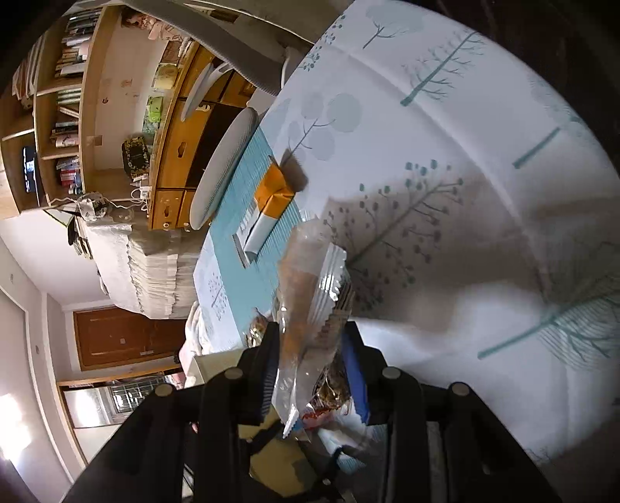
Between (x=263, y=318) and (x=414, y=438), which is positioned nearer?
(x=414, y=438)

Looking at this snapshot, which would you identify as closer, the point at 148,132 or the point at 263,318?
the point at 263,318

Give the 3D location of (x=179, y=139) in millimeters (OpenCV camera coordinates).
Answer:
(-537, -523, 758)

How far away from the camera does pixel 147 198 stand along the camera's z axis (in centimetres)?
114.0

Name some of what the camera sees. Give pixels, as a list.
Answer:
- clear snack bag (314, 294)

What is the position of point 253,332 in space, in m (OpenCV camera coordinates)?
(-0.064, 0.073, 0.248)

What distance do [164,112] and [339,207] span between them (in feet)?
3.65

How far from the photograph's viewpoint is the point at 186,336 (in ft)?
3.62

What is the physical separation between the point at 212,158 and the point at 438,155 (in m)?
0.33

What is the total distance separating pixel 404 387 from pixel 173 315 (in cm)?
270.6

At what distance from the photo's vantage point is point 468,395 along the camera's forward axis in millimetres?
60

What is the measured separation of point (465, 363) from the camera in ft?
0.39

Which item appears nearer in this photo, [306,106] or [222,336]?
[306,106]

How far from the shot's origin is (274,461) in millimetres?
235

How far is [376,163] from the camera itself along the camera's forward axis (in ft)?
0.50

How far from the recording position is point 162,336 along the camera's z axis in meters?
2.95

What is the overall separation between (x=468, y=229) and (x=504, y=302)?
0.05 metres

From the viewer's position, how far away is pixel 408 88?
0.395 feet
